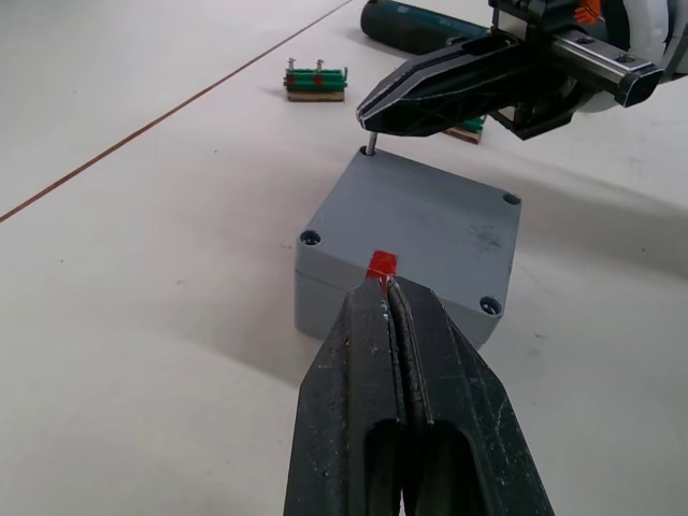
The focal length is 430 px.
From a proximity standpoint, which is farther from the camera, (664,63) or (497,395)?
(664,63)

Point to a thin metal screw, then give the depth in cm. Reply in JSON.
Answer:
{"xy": [371, 145], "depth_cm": 19.1}

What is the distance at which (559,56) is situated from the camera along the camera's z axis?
163mm

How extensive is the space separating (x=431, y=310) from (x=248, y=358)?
0.403ft

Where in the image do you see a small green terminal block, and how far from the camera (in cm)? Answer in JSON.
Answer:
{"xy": [314, 82], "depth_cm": 31.5}

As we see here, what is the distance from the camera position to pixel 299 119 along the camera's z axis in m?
0.303

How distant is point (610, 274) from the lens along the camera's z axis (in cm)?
24.2

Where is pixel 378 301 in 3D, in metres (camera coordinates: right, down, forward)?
(0.006, 0.008, 0.080)

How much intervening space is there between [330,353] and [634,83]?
145 millimetres

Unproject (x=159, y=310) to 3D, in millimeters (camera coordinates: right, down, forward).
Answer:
(-83, 24, 189)

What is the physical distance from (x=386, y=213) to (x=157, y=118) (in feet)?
0.649

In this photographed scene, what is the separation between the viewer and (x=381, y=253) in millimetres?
154

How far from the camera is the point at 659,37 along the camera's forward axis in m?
0.182

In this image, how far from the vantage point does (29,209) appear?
219mm

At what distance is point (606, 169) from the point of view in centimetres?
31.6

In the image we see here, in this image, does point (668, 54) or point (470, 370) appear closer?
point (470, 370)

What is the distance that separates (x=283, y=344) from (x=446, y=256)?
0.265 ft

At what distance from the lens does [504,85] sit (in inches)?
6.82

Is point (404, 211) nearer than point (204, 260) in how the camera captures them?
Yes
